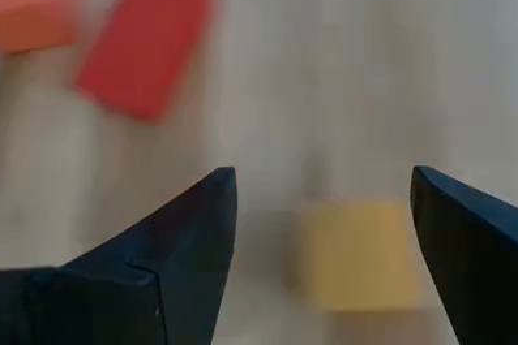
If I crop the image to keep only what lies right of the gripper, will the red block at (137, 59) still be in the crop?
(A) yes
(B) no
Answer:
B
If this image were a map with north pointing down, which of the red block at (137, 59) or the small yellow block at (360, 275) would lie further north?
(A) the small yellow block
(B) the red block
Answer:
A
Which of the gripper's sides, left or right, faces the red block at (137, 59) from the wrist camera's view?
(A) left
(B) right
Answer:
A
